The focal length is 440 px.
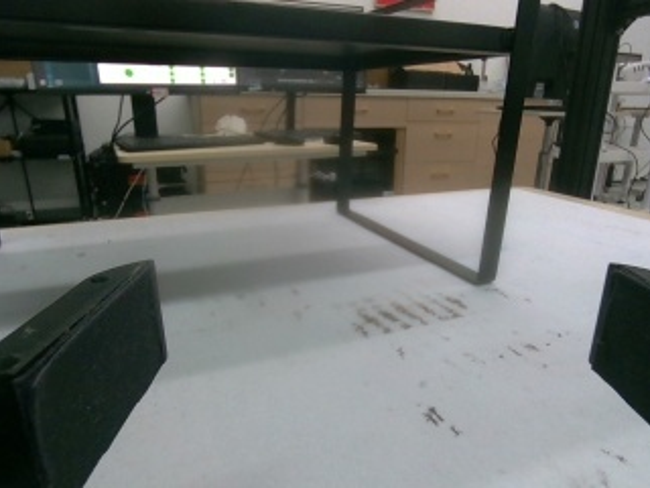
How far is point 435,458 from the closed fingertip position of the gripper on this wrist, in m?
0.074

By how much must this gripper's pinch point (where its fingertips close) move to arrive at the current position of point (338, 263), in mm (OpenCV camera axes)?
(-2, 6, 200)

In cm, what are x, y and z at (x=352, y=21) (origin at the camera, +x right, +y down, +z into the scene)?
(1.3, -10.2, 20.2)

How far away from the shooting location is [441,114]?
8.883 ft

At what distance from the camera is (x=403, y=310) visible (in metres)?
0.245

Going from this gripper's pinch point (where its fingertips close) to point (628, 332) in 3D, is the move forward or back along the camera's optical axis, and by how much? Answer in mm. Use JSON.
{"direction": "back", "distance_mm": 33}

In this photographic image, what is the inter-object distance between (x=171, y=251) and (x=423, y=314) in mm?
197

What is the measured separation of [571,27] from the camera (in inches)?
70.62

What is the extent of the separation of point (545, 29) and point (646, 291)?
2048 mm

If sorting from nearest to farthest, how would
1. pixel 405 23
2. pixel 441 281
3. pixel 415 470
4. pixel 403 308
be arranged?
pixel 415 470
pixel 405 23
pixel 403 308
pixel 441 281

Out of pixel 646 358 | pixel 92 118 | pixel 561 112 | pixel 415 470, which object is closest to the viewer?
pixel 646 358

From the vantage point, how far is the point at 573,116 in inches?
50.24

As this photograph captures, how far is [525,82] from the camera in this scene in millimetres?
243

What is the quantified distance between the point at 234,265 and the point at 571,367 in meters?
0.211

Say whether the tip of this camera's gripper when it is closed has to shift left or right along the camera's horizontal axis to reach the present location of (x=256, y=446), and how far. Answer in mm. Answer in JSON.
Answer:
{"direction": "left", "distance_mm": 34}

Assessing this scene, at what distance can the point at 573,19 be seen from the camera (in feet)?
5.933

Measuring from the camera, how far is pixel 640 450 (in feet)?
0.479

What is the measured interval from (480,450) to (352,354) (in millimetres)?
70

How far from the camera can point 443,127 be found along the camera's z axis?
8.958 ft

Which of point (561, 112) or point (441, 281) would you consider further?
point (561, 112)

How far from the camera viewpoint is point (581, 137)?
1.274 meters

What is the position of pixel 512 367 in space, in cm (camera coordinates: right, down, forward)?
(8.3, 5.4, 19.3)

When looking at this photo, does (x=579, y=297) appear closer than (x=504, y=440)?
No

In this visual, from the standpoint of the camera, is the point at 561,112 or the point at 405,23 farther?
the point at 561,112

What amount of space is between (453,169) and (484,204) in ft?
8.073

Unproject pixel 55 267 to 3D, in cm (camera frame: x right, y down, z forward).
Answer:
(-18.5, 1.6, 30.4)

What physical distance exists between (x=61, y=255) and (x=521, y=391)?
0.317m
